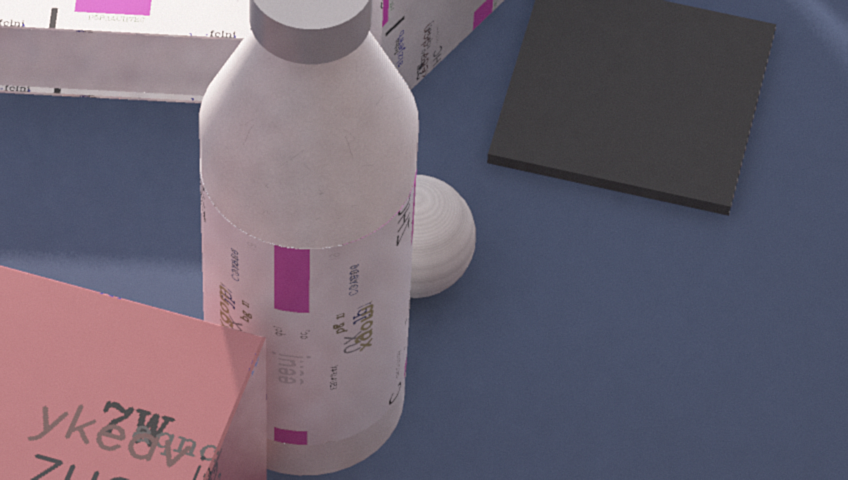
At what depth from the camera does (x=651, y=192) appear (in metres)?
1.03

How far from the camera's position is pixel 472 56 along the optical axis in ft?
3.48

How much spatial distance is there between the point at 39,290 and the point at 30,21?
0.454ft

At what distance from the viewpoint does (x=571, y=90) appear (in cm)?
104.6

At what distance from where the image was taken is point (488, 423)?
3.209ft

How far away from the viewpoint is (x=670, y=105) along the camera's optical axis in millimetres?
1044

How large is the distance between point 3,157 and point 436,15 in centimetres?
13.4

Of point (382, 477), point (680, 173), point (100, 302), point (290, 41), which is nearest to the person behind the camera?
point (290, 41)

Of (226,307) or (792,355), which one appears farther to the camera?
(792,355)

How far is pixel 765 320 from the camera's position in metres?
1.00

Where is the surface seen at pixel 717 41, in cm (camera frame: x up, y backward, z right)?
(6.0, -106.0, 8.9)

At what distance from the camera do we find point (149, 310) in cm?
90.4

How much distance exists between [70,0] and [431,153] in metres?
0.12

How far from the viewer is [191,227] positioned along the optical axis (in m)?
1.02

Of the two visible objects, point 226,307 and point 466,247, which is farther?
point 466,247

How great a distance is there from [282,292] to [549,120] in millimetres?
166

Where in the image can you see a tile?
[635, 98]

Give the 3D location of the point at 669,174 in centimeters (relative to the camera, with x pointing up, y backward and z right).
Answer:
(1.9, -102.8, 7.2)
